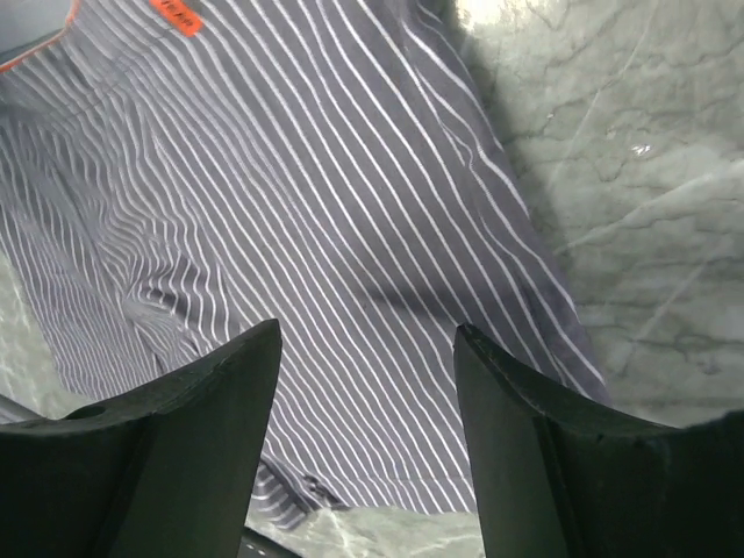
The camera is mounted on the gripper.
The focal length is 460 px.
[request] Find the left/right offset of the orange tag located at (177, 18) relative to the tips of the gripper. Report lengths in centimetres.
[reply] left by 6.2
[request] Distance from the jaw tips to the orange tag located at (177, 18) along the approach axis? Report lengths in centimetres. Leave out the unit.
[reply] 7.7
